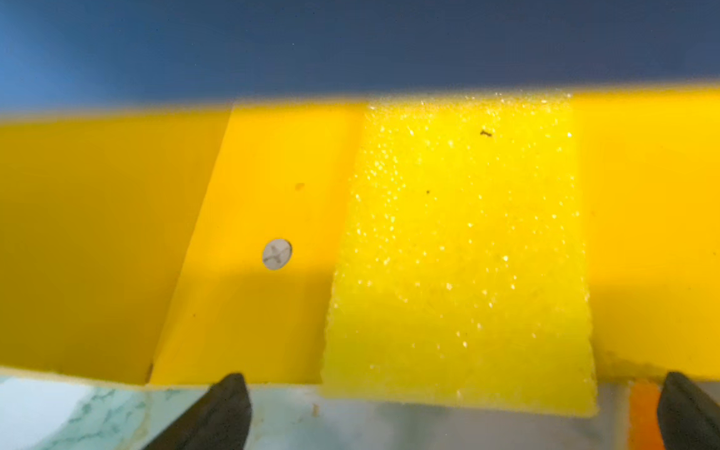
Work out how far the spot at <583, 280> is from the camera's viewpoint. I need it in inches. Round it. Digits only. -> 4
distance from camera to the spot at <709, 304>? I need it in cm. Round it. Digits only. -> 11
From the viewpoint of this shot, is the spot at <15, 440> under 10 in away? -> yes
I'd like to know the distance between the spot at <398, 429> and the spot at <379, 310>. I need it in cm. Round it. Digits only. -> 4
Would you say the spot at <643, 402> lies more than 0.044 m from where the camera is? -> yes
